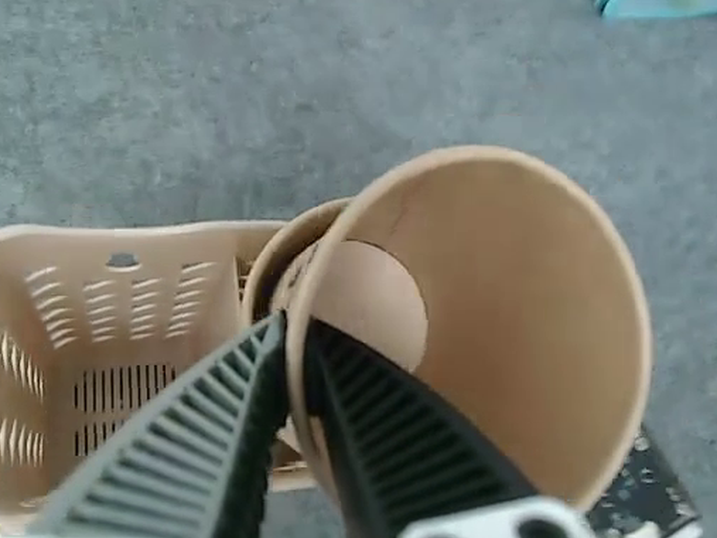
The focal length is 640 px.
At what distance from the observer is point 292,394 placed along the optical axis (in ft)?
0.403

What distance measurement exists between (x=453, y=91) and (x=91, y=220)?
0.829 feet

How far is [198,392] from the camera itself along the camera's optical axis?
0.108m

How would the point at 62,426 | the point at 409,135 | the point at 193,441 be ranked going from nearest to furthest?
the point at 193,441 < the point at 62,426 < the point at 409,135

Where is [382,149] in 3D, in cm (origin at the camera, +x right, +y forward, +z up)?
(1.6, 42.1, 7.9)

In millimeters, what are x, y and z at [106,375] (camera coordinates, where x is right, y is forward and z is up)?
(-123, 315, -52)

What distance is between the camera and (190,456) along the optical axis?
3.70 inches

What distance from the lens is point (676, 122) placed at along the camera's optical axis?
1.641 ft

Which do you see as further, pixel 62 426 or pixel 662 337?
pixel 662 337

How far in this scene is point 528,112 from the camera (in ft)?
1.515

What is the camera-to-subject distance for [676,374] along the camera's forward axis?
1.488 ft

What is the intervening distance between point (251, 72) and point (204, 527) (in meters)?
0.358

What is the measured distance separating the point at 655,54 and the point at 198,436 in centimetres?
52.1

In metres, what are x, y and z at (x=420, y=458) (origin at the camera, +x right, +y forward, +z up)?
(0.009, 0.095, -0.027)

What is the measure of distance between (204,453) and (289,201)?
0.307 meters

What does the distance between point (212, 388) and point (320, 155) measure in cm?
31.1

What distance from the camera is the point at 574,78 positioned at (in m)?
0.480

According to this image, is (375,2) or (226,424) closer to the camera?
(226,424)

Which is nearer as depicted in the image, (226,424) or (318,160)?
(226,424)

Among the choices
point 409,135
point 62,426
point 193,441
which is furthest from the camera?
point 409,135

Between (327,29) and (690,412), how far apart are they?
1.181 feet

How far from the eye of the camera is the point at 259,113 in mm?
398

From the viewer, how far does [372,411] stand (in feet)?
0.347
